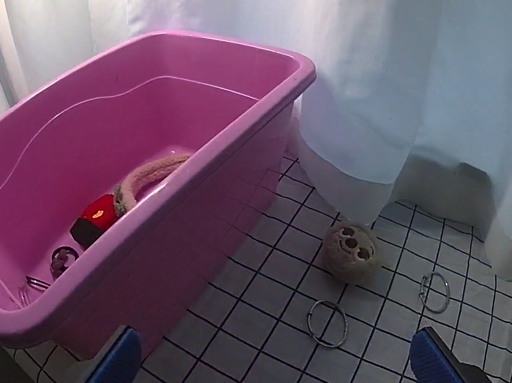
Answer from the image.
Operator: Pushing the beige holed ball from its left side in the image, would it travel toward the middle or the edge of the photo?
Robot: the edge
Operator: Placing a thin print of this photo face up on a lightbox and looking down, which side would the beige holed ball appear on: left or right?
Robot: right
